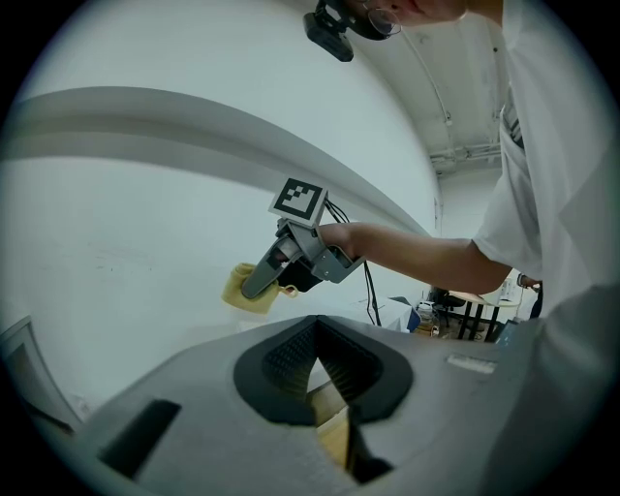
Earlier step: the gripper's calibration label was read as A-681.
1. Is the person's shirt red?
No, the person's shirt is white.
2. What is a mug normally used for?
Drinking hot beverages
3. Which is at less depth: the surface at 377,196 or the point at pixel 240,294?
point at pixel 240,294
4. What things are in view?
A person in a white shirt, a yellow mug held by a gripper, a black and white square marker, cables, a white wall, and black gripper fingers in the foreground.
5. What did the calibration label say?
The calibration label said A-681.
